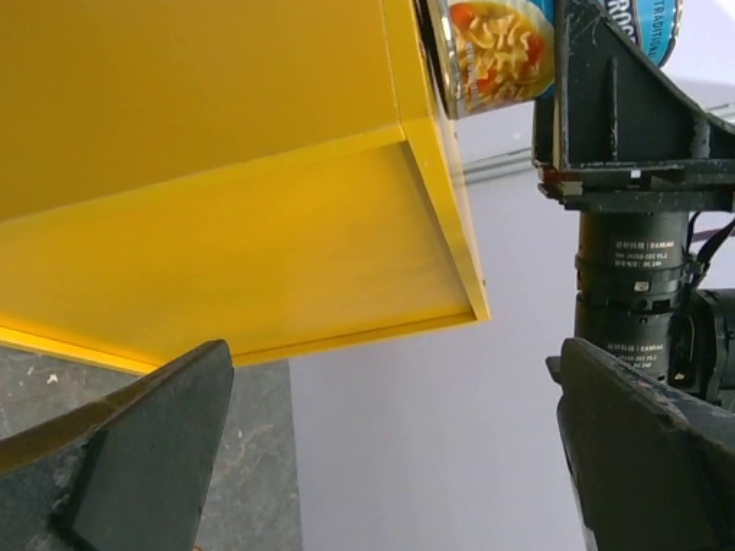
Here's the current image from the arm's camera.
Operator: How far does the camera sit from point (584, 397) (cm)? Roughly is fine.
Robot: I'd say 12 cm.
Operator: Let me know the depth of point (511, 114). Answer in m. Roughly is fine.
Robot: Somewhere near 0.87 m.
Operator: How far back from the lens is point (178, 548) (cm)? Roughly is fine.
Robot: About 11 cm.
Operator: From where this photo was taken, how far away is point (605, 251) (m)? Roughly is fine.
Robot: Looks like 0.29 m.
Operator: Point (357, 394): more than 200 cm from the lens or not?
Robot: no
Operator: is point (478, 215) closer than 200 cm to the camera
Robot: yes
